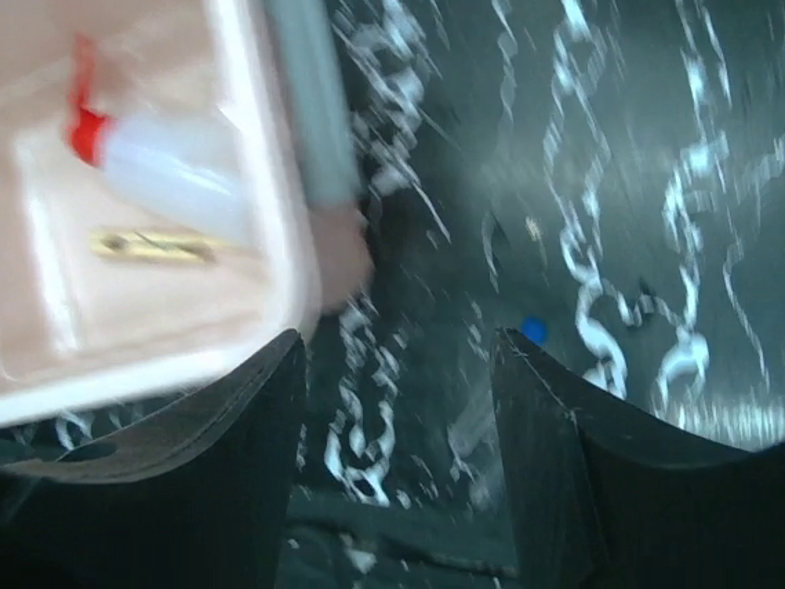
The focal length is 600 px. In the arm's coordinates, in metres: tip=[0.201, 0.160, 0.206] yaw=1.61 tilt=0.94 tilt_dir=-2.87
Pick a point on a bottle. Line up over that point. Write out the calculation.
Bottle: at (163, 155)
Going straight down, the gripper lands at: (503, 309)
Offset right in the picture ≈ -0.168 m
Offset up in the picture ≈ 0.083 m
Picture right, in the arm's axes = (cos(yaw), sin(yaw)) = (cos(1.61), sin(1.61)) = (-0.039, 0.999)
Picture up, in the arm's axes = (-sin(yaw), cos(yaw)) = (-0.999, -0.039)
Move = offset right · picture right + offset up · picture up = -0.168 · (-0.039, 0.999) + 0.083 · (-0.999, -0.039) = (-0.076, -0.171) m
New position = tip + move = (0.201, 0.160) + (-0.076, -0.171) = (0.125, -0.011) m
Distance to move = √((-0.076)² + (-0.171)²) = 0.187 m
Lined up before the move (within 0.02 m)? 0.187 ≥ 0.02, so no
